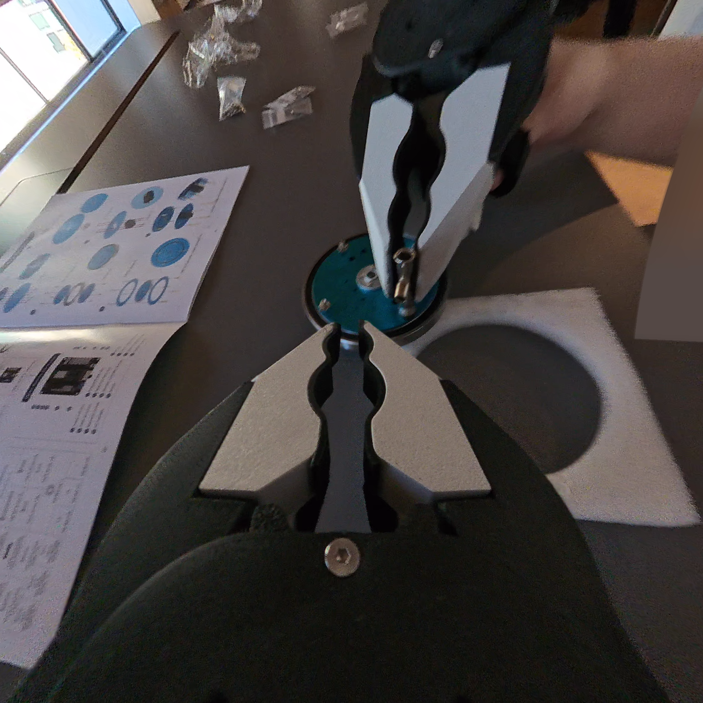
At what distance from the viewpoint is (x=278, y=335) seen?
8.47 inches

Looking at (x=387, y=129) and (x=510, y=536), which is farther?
(x=387, y=129)

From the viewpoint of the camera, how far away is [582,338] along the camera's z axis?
0.556ft

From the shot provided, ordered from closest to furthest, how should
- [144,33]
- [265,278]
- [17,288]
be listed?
[265,278] → [17,288] → [144,33]

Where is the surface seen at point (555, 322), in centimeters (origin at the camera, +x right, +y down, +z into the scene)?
(12.2, -1.7, 17.7)

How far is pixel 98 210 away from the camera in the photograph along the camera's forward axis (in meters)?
0.35

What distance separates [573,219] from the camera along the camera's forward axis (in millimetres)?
215

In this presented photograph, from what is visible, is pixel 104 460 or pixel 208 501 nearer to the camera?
pixel 208 501

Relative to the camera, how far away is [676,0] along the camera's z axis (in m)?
1.59

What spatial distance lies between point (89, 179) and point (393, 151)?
1.534ft

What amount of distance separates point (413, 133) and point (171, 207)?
297mm

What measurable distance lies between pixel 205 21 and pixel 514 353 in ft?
3.17

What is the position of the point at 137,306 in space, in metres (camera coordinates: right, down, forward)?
(-0.186, -0.039, 0.257)

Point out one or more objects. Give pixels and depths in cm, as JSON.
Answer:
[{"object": "dark table", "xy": [285, 190], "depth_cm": 30.1}, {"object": "white foam square", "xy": [570, 331], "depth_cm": 17.3}, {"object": "teal round plate", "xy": [342, 293], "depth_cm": 18.8}]

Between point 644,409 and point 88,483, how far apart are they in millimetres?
311

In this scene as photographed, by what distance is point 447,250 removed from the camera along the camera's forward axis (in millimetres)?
138

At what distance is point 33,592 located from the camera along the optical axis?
16.2 centimetres

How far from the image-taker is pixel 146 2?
4.13m
